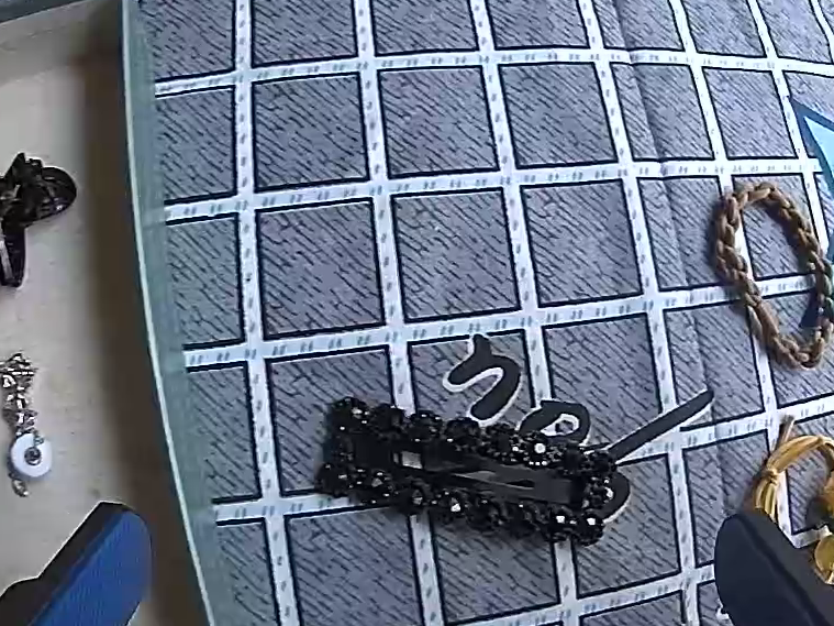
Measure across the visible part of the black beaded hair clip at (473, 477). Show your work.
Actual size ≈ 2.7 cm
Opposite edges: (465, 522), (483, 426)
Size in pixels = sqrt((483 - 465)^2 + (522 - 426)^2) = 98 px
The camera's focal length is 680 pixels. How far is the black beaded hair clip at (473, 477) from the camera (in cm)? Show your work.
Depth = focal length * actual size / size in pixels = 680 * 2.7 / 98 = 18.7 cm
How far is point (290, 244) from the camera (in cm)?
19.2
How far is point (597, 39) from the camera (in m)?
0.218
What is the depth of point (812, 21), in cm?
23.8
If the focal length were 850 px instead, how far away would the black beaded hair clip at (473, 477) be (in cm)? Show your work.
Depth = focal length * actual size / size in pixels = 850 * 2.7 / 98 = 23.4 cm
